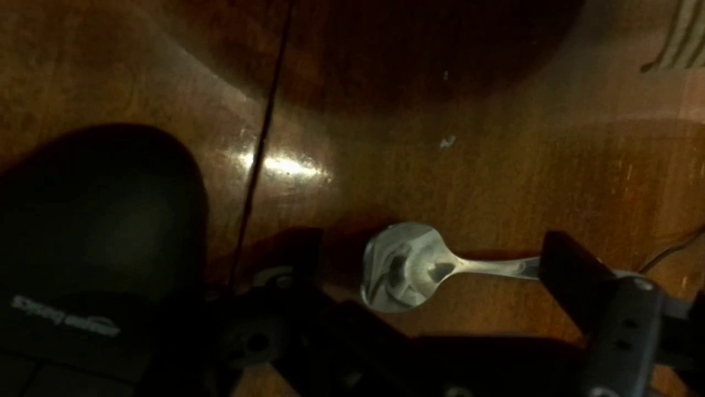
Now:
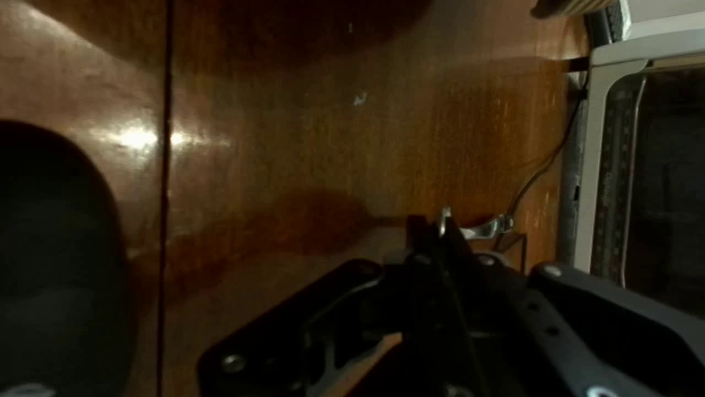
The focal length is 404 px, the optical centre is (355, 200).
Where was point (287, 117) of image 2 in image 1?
[369, 150]
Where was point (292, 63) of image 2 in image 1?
[382, 103]
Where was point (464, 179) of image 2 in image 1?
hidden
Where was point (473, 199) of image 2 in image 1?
hidden
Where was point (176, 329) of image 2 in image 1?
moved
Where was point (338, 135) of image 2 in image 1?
[419, 173]
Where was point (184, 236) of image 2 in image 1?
[259, 240]
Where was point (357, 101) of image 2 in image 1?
[443, 144]
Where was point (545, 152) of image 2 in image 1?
[685, 228]
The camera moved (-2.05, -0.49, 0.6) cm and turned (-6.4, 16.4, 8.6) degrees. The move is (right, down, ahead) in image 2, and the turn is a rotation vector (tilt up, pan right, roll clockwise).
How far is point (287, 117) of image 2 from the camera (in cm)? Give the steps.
In image 1: (369, 150)
Lens distortion: small
With the camera's turn undone = (369, 150) rotated by (6.4, -16.4, -8.6) degrees = (239, 108)
Shift in x = 239 - 287 = -48 px
Pixels from centre = 239 - 355 = -116 px
Depth = (focal length * move right - pixels from centre * move ahead) / shift = (404 * (-2.05) - (-116) * 0.6) / (-48) = (-828.2 - (-69.6)) / (-48) = -758.6 / (-48) = 15.8 cm
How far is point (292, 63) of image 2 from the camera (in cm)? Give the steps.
In image 1: (382, 103)
Lens distortion: small
With the camera's turn undone = (382, 103) rotated by (6.4, -16.4, -8.6) degrees = (244, 56)
Shift in x = 244 - 292 = -48 px
Pixels from centre = 244 - 355 = -111 px
Depth = (focal length * move right - pixels from centre * move ahead) / shift = (404 * (-2.05) - (-111) * 0.6) / (-48) = (-828.2 - (-66.6)) / (-48) = -761.6 / (-48) = 15.9 cm
